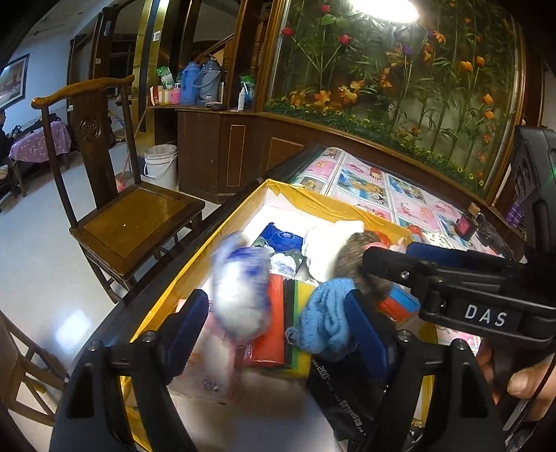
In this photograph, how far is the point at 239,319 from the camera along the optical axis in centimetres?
11.5

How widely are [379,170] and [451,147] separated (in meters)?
1.00

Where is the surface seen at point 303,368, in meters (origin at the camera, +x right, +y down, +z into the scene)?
(0.017, 0.088, 0.120)

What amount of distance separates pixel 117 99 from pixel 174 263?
4.65 metres

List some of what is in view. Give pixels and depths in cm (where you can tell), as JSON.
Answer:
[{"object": "black packet", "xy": [348, 393], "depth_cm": 10.8}, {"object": "wooden chair", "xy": [136, 223], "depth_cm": 62.9}, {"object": "orange pack", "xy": [275, 323], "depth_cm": 13.7}, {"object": "white-and-blue wrapped tissue roll", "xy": [240, 289]}, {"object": "blue knitted cloth", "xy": [327, 313], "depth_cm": 12.1}, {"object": "yellow-taped cardboard box", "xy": [195, 257], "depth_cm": 16.8}]

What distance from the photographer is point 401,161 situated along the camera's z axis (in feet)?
3.67

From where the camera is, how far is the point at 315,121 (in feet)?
4.06

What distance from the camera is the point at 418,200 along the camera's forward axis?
507 mm

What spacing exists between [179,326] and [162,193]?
2.825ft

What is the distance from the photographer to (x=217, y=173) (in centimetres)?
148.9

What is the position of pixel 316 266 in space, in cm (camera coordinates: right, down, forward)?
(3.7, 3.0, 19.8)

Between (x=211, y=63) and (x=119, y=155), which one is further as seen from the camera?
(x=119, y=155)

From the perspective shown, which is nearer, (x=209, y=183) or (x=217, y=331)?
(x=217, y=331)

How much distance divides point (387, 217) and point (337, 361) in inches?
13.08

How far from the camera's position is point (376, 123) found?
114.6cm

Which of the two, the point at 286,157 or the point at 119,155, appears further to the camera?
the point at 119,155

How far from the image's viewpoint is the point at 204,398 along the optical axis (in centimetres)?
10.0

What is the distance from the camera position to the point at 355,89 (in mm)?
1040
